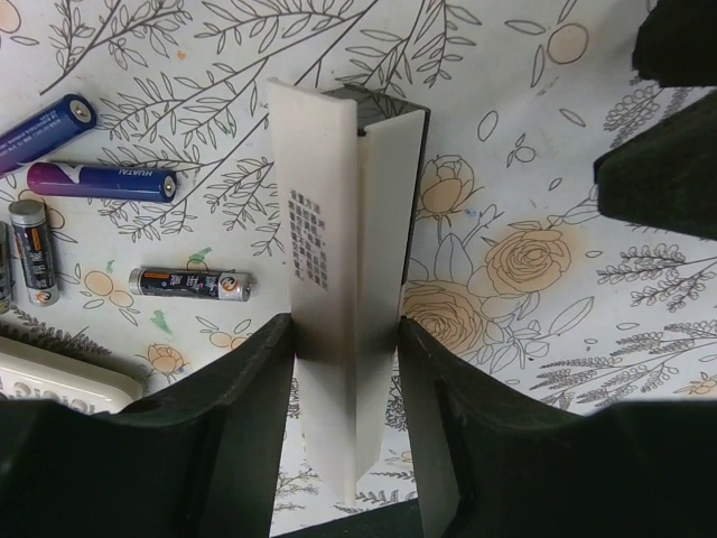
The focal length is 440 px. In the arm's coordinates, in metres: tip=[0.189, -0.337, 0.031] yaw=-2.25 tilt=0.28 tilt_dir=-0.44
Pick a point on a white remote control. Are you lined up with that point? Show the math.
White remote control: at (34, 372)
Going straight down, the gripper lands at: (345, 326)
Gap right in the image ≈ -0.124 m
Gap up in the image ≈ -0.032 m
Image right, in the arm's axes = (cos(yaw), sin(yaw)) = (cos(-2.25), sin(-2.25)) = (-0.628, -0.778)
Image up, in the arm's axes = (-sin(yaw), cos(yaw)) = (0.778, -0.628)
Move = gap right · image right + gap up · image up = -0.124 · (-0.628, -0.778) + (-0.032) · (0.778, -0.628) = (0.053, 0.117) m
New position = tip + move = (0.189, -0.337) + (0.053, 0.117) = (0.242, -0.220) m
Length of the move = √(0.053² + 0.117²) = 0.128 m
Lined up (within 0.02 m)? 0.128 ≥ 0.02, so no
